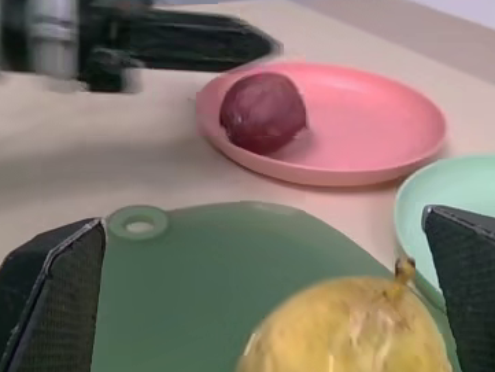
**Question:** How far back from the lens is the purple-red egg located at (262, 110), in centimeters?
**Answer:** 38.4 cm or so.

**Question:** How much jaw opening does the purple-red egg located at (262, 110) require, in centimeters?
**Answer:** Looks like 6.0 cm.

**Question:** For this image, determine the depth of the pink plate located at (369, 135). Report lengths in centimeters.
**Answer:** It's roughly 42.6 cm from the lens.

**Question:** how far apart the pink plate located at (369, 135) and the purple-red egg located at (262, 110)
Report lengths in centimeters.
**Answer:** Straight line: 9.9 cm.

